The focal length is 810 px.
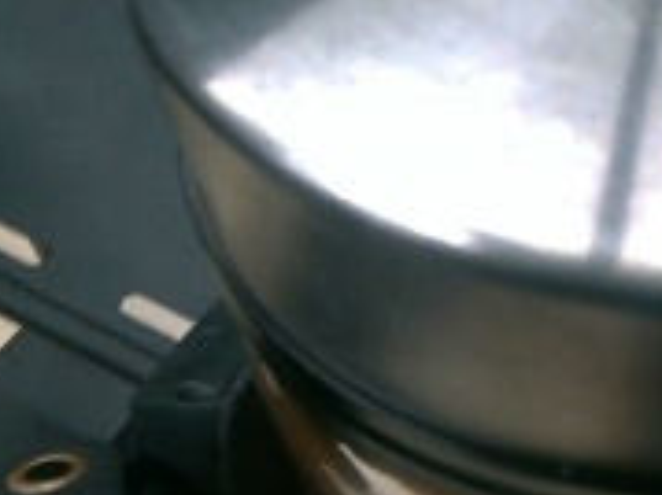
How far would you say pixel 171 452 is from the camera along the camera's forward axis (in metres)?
0.078

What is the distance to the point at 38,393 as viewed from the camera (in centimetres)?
50.8

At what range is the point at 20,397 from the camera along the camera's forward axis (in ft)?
1.665

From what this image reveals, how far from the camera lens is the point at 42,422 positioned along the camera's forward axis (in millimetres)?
497
